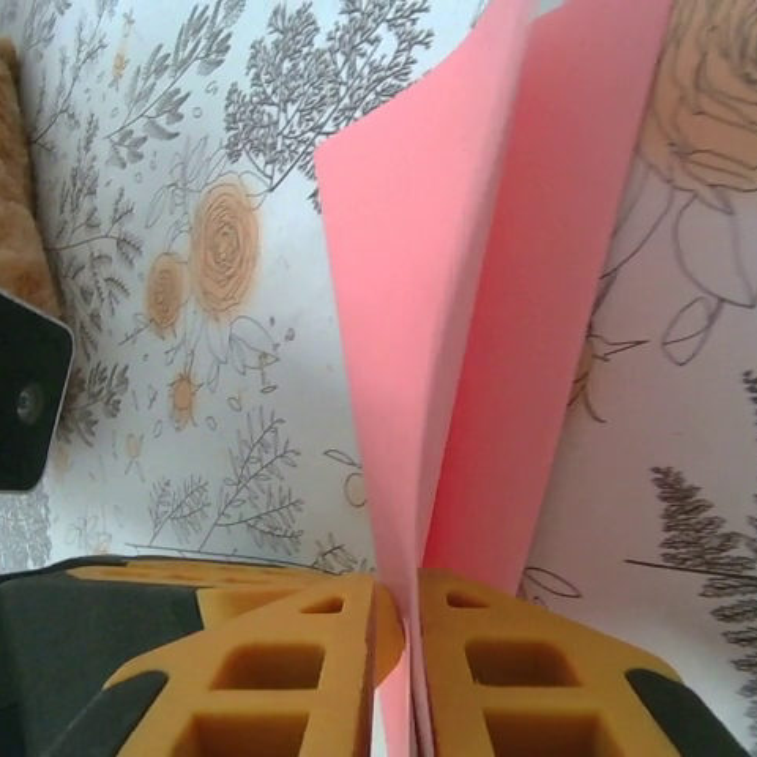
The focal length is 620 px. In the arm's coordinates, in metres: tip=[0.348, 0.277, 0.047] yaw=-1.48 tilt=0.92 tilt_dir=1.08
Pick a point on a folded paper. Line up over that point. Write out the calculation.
Folded paper: pixel (469, 316)
Going straight down, the gripper lands at: (509, 563)
Offset right in the image ≈ -0.008 m
Offset up in the image ≈ 0.046 m
Image right, in the arm's axes = (cos(yaw), sin(yaw)) = (cos(-1.48), sin(-1.48)) = (0.091, -0.996)
Image up, in the arm's axes = (-sin(yaw), cos(yaw)) = (0.996, 0.091)
Move = offset right × image right + offset up × image up = -0.008 × (0.091, -0.996) + 0.046 × (0.996, 0.091) = (0.045, 0.012) m
Target = tip + move = (0.348, 0.277) + (0.045, 0.012) = (0.393, 0.289) m
Distance to move = √(0.045² + 0.012²) = 0.047 m
Lined up already (within 0.02 m)? 0.047 ≥ 0.02, so no
